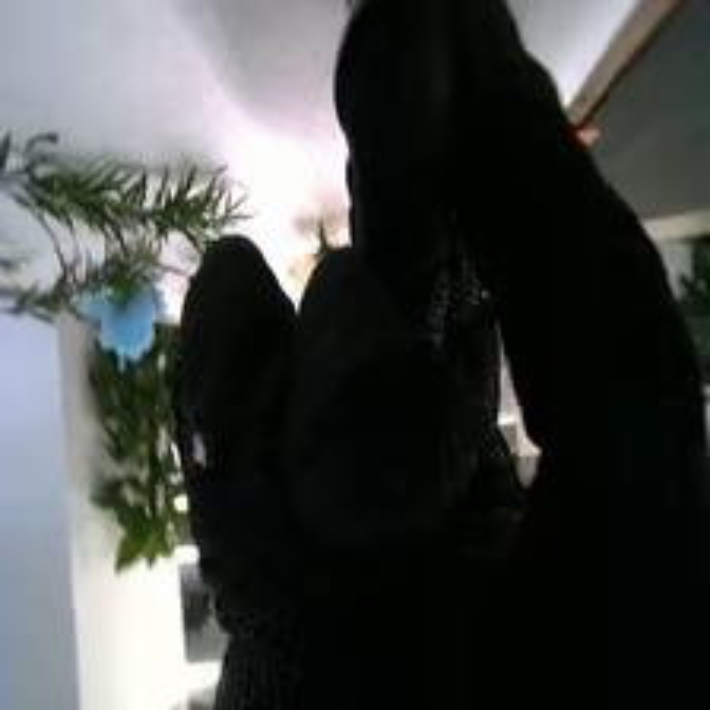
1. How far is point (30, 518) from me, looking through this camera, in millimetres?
2136
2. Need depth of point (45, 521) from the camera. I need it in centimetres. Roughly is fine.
215
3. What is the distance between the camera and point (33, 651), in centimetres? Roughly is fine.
214
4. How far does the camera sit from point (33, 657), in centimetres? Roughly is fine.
214
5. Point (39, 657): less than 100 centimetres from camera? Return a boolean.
false
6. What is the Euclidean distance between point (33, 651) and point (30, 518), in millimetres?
448
